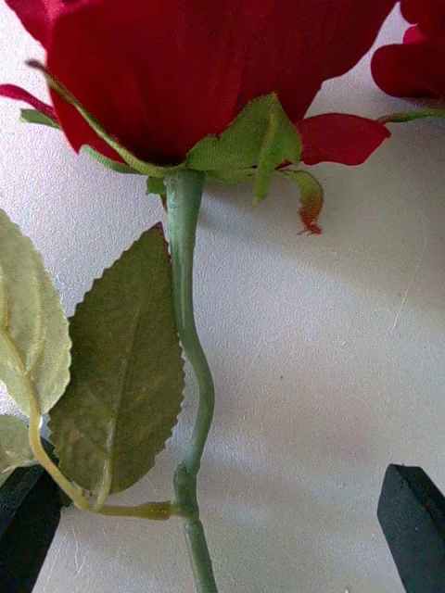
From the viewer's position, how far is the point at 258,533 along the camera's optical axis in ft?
0.37

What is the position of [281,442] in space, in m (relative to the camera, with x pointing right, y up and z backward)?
(0.019, -0.047, -0.116)

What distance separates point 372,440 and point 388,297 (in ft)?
0.16

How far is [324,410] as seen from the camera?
0.12 meters

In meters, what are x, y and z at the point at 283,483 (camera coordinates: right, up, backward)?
(0.020, -0.059, -0.115)

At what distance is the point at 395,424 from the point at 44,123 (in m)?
0.15

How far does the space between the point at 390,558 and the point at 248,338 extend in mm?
87

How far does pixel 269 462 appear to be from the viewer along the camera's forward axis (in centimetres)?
11.5

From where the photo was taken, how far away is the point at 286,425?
0.381 feet

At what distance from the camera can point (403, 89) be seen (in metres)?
0.12

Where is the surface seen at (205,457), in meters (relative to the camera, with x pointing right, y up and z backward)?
(-0.005, -0.050, -0.112)

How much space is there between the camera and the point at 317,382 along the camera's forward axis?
0.12 m

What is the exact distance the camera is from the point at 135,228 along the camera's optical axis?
4.45 inches

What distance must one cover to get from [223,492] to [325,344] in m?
0.06

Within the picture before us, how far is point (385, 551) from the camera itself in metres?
0.12

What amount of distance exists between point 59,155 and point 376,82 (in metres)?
0.11

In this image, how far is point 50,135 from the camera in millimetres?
111

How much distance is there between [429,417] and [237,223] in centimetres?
9.2
